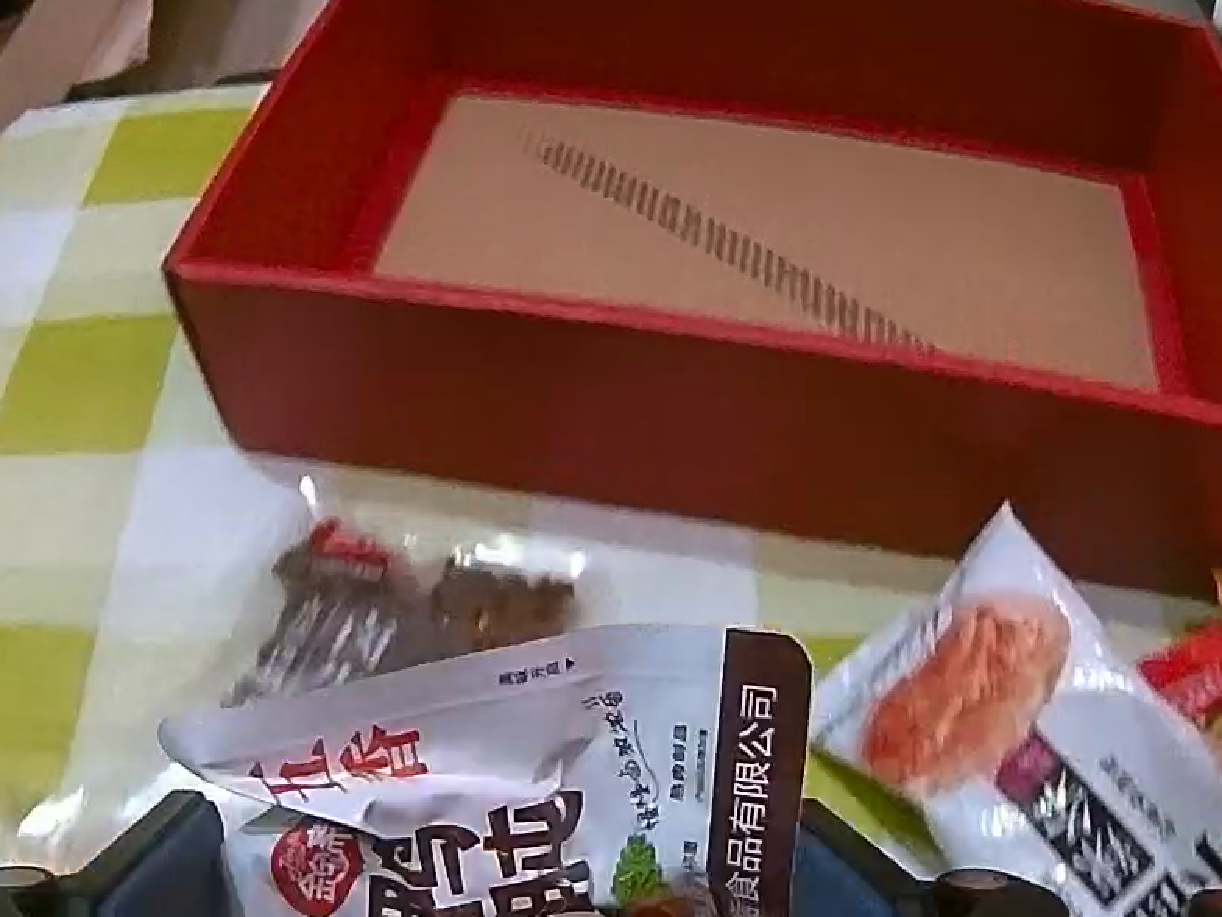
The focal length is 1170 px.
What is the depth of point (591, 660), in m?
0.140
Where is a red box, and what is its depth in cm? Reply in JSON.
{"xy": [831, 424], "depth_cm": 24.9}
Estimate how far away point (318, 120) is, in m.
0.319
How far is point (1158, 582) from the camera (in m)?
0.265
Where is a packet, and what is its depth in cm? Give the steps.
Location: (563, 825)
Endpoints: (226, 862), (796, 838)
Apparent size = √((796 - 226)² + (862 - 838)²) = 571 px
Actual size ≈ 6.9 cm
Distance from the camera = focal length × actual size / apparent size = 1170 × 6.9 / 571 = 14.1 cm
